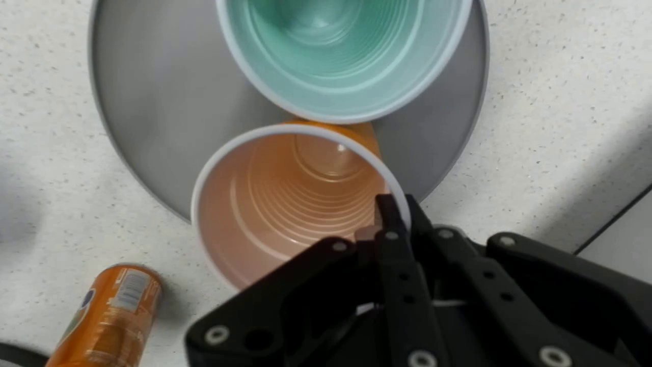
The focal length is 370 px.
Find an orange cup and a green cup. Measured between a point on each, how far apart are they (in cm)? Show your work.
Orange cup: at (320, 177), depth ≈ 24.3 cm
Green cup: at (340, 57), depth ≈ 22.7 cm
Offset across the image ≈ 7.4 cm
Depth offset = 24.3 - 22.7 = 1.6 cm
Straight-line distance = √(offset across the image² + depth offset²) = √(7.4² + 1.6²) = 7.6 cm
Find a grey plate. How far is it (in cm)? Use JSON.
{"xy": [177, 98], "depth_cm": 25.6}
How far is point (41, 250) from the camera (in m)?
0.306
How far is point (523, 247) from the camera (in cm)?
11.7
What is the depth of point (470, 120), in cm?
28.8
